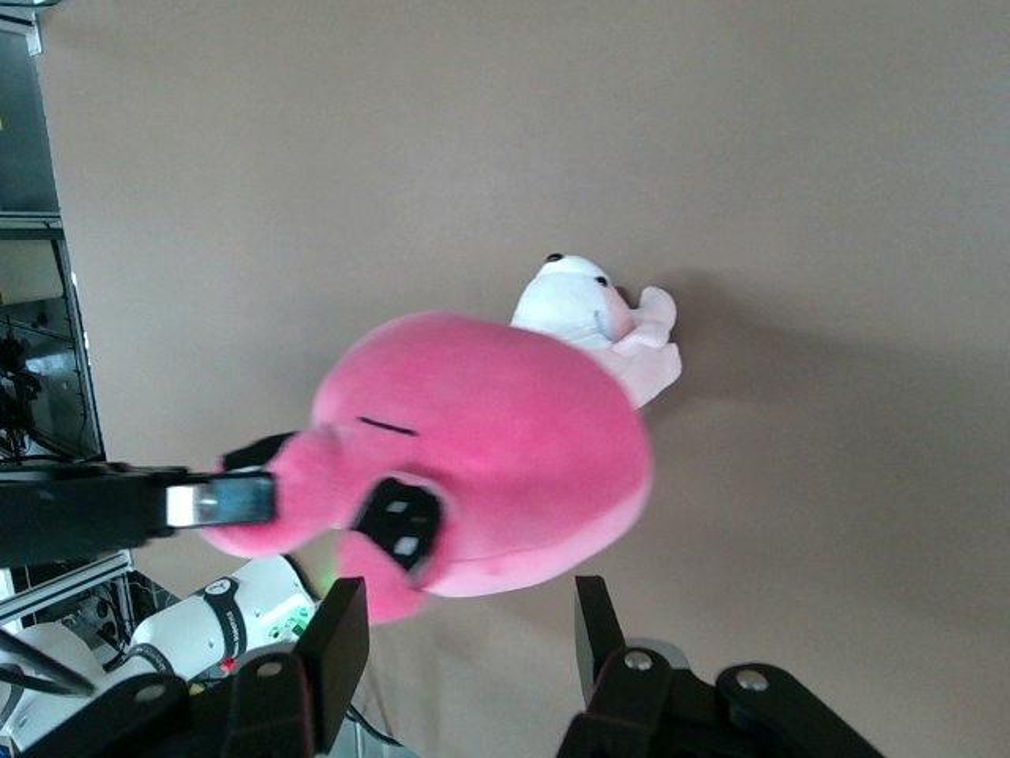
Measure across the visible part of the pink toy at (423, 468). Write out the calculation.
Actual size: about 13.5 cm
Edges: (320, 387), (557, 573)
Size in pixels = sqrt((557 - 320)^2 + (573 - 387)^2) = 301 px
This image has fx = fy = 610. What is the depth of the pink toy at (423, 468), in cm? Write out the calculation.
Distance = focal length * actual size / size in pixels = 610 * 13.5 / 301 = 27.4 cm
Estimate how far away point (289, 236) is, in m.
0.889
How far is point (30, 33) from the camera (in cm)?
121.8
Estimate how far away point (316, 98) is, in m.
0.800
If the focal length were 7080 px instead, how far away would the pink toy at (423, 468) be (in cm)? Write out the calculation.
Distance = focal length * actual size / size in pixels = 7080 * 13.5 / 301 = 317.5 cm
